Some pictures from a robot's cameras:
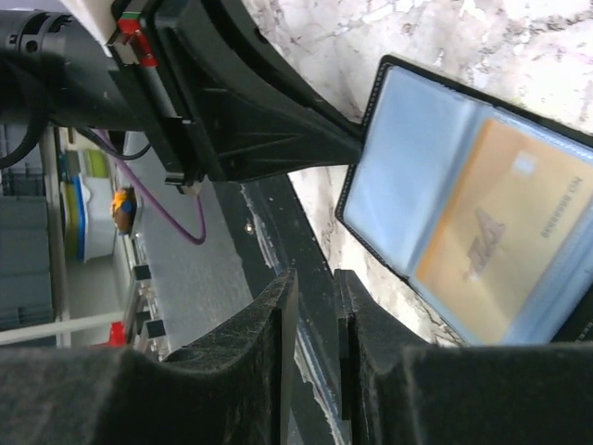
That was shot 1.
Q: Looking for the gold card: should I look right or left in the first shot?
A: Right.
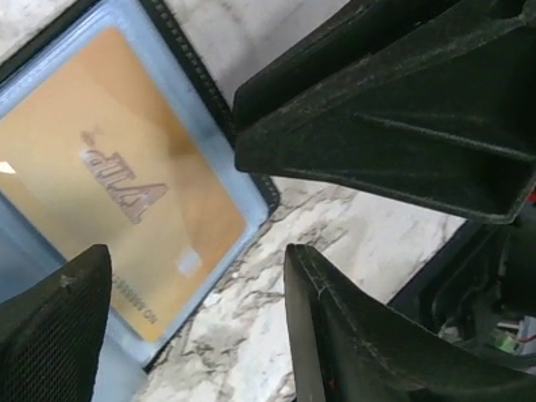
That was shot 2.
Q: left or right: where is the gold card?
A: Left.
